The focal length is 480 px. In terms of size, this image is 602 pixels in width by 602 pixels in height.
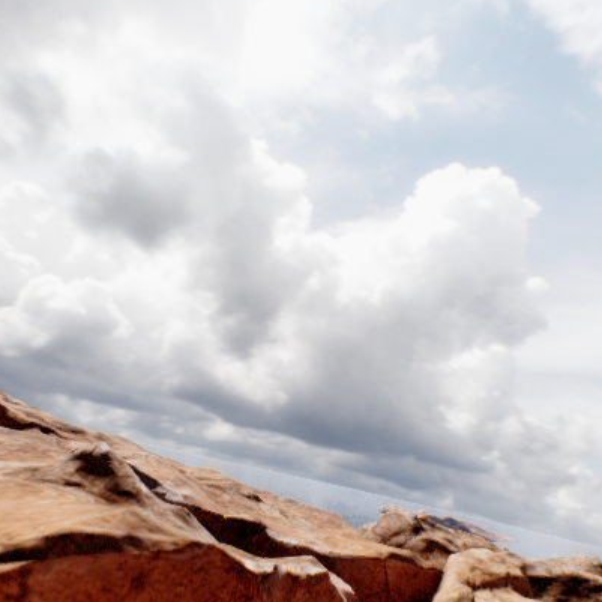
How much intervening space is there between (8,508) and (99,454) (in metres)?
16.8

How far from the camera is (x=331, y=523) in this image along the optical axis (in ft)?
209

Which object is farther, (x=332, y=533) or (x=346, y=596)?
(x=332, y=533)

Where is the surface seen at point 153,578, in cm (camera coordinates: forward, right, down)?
(955, -324, 614)

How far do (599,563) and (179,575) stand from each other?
169ft

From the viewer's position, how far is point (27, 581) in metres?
7.38

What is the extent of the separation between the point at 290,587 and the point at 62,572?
972 centimetres

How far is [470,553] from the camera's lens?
37.7 metres

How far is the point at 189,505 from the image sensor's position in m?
31.7

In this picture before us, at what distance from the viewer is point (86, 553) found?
27.8 feet

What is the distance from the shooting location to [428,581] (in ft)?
113

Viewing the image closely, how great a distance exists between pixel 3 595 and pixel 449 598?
105 ft

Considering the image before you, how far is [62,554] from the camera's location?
8.10m

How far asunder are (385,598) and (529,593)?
13.3m

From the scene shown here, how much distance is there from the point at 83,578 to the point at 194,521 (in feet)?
66.3

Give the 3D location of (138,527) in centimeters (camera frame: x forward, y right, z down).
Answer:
(1025, -377, 531)

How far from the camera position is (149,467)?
3536 centimetres

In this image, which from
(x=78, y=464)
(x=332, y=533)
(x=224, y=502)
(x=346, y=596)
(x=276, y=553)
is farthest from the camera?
(x=224, y=502)

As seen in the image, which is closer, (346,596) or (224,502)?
(346,596)

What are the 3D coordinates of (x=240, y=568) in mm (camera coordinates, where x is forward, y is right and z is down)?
(12372, -1700, 7571)

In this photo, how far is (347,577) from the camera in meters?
31.1

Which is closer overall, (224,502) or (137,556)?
(137,556)

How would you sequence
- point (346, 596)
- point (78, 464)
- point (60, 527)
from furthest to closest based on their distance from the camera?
point (78, 464)
point (346, 596)
point (60, 527)
